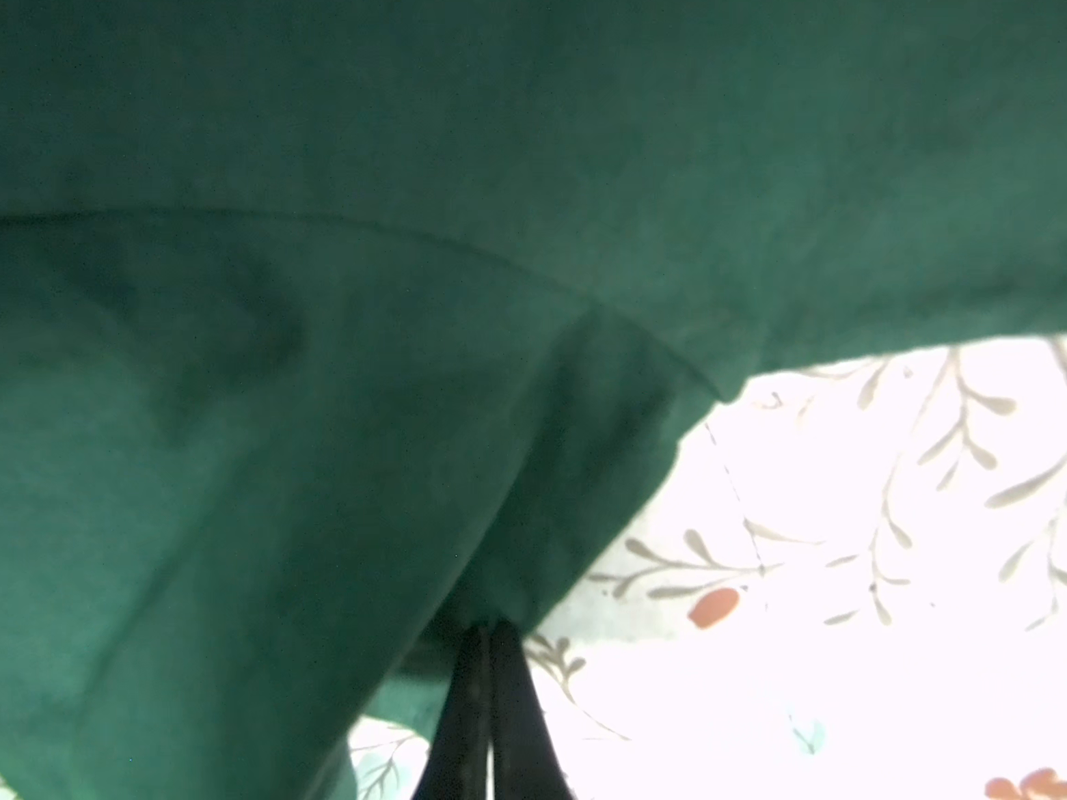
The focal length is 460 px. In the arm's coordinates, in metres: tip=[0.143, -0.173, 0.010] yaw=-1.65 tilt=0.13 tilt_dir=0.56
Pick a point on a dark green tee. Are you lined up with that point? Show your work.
Dark green tee: at (308, 280)
Where the gripper would land: (485, 654)
Error right in the image ≈ -0.026 m
Error up in the image ≈ 0.071 m
Image right, in the arm's axes = (cos(yaw), sin(yaw)) = (cos(-1.65), sin(-1.65)) = (-0.079, -0.997)
Image up, in the arm's axes = (-sin(yaw), cos(yaw)) = (0.997, -0.079)
Move = error right × image right + error up × image up = -0.026 × (-0.079, -0.997) + 0.071 × (0.997, -0.079) = (0.073, 0.020) m
New position = tip + move = (0.143, -0.173) + (0.073, 0.020) = (0.216, -0.153) m
Distance to move = √(0.073² + 0.020²) = 0.076 m
Lined up (within 0.02 m)? 0.076 ≥ 0.02, so no
